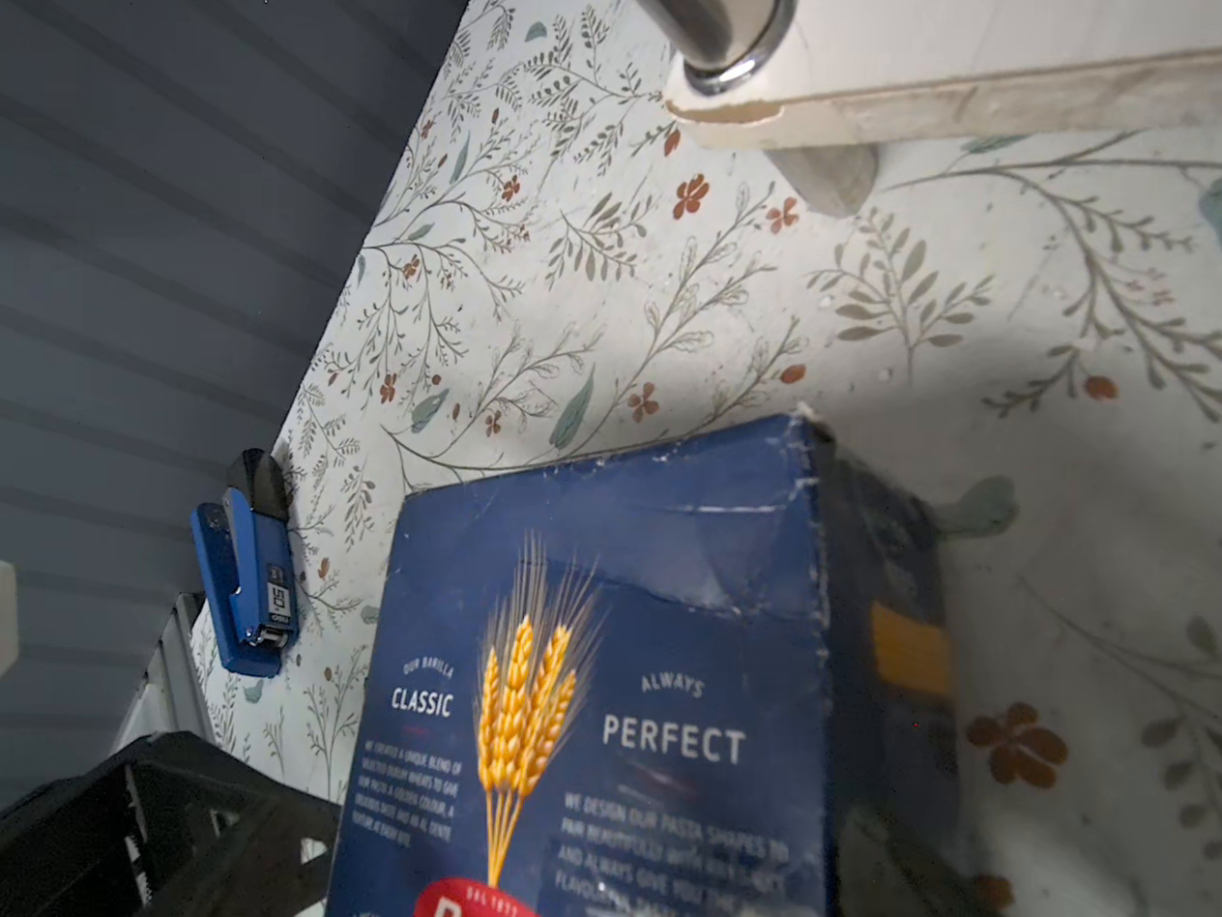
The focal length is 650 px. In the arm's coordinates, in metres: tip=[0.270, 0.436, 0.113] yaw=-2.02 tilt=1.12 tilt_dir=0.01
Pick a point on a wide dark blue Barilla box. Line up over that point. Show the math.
Wide dark blue Barilla box: pixel (663, 654)
Where the gripper would land: (667, 831)
Gap right in the image ~ 0.002 m
Gap up in the image ~ 0.028 m
Image right, in the arm's axes = (cos(yaw), sin(yaw)) = (cos(-2.02), sin(-2.02)) = (-0.434, -0.901)
Image up, in the arm's axes = (-sin(yaw), cos(yaw)) = (0.901, -0.434)
Move = gap right * image right + gap up * image up = 0.002 * (-0.434, -0.901) + 0.028 * (0.901, -0.434) = (0.024, -0.014) m
New position = tip + move = (0.270, 0.436) + (0.024, -0.014) = (0.294, 0.422) m
Length of the move = sqrt(0.024**2 + (-0.014)**2) = 0.028 m
Lined up already (within 0.02 m)? 0.028 >= 0.02, so no
